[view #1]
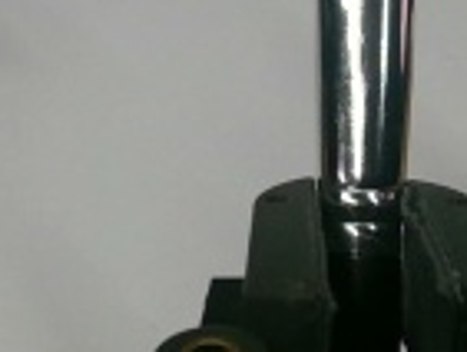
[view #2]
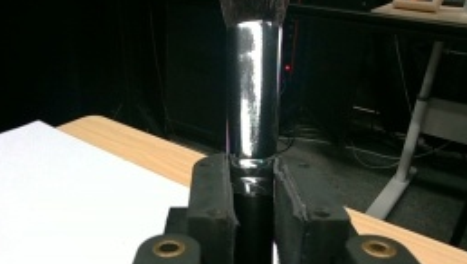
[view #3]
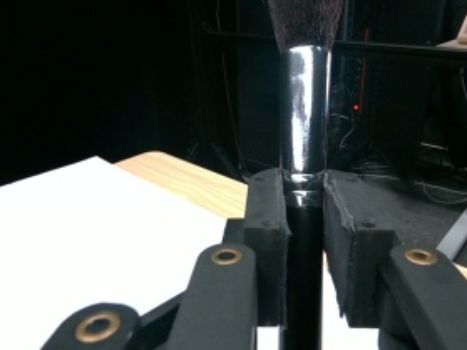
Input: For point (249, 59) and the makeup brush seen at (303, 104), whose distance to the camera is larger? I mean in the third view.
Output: Point (249, 59)
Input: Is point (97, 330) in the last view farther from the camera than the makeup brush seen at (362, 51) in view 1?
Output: No
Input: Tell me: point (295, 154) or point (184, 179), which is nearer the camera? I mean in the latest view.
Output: Point (295, 154)
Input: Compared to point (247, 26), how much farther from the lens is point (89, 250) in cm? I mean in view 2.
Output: 26.5 centimeters
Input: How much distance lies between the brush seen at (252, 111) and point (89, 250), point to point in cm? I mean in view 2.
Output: 31.9 centimeters
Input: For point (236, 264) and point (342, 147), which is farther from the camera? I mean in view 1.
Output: Point (236, 264)
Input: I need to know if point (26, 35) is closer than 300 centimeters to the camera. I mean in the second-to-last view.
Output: Yes
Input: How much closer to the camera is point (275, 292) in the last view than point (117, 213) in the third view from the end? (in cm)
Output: 18.9 centimeters
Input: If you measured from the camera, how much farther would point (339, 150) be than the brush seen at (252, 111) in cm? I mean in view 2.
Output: 188.6 centimeters
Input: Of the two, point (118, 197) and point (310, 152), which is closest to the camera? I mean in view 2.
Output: Point (118, 197)
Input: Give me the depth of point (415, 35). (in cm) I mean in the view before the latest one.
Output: 94.3 centimeters
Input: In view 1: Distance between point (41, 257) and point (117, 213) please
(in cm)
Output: 3.0 centimeters
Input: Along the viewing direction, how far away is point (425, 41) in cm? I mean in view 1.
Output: 29.7 centimeters
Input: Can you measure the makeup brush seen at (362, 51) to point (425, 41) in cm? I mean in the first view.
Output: 22.6 centimeters
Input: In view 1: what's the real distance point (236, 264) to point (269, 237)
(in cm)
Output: 16.2 centimeters
